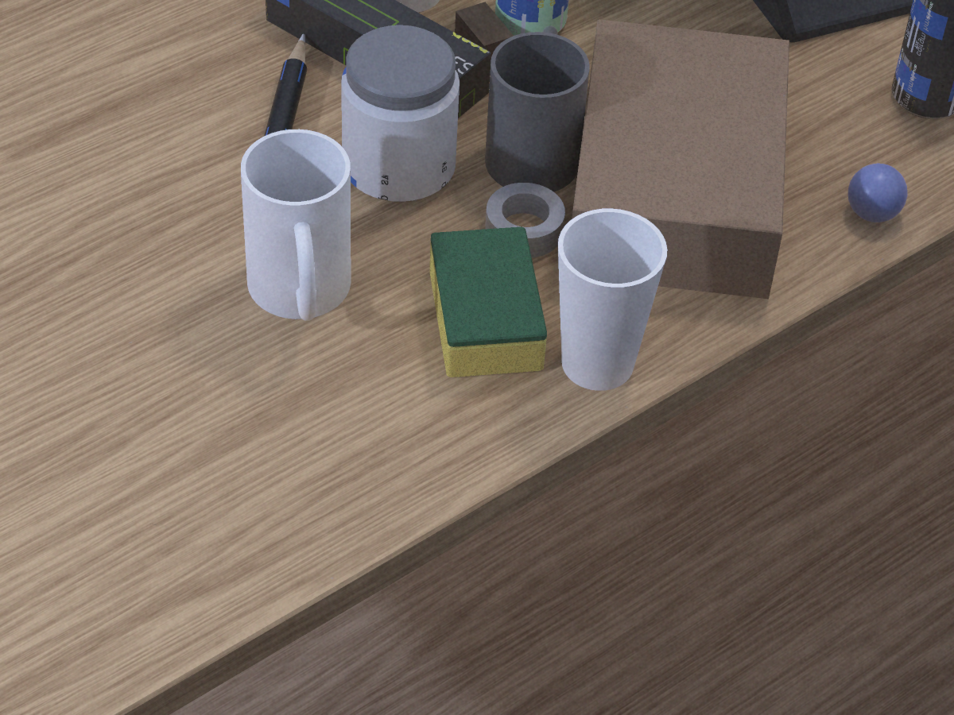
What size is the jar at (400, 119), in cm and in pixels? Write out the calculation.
Physical size ≈ 11.7 cm
Edges: (400, 25), (400, 201)
Size in pixels = 201 - 25 = 176 px
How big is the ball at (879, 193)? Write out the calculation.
Physical size ≈ 3.9 cm
Edges: (847, 193), (906, 193)
Size in pixels = 906 - 847 = 59 px
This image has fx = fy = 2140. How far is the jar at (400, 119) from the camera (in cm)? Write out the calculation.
Depth = focal length · physical size / size in pixels = 2140 · 11.7 / 176 = 142.3 cm
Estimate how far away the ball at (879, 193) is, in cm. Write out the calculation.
Depth = focal length · physical size / size in pixels = 2140 · 3.9 / 59 = 141.5 cm
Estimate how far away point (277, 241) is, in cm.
132.4
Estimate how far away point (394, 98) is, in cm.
137.6
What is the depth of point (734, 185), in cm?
138.4
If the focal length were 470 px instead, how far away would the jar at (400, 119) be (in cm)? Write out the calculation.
Depth = focal length · physical size / size in pixels = 470 · 11.7 / 176 = 31.2 cm
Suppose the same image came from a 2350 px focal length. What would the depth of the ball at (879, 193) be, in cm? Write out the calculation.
Depth = focal length · physical size / size in pixels = 2350 · 3.9 / 59 = 155.3 cm
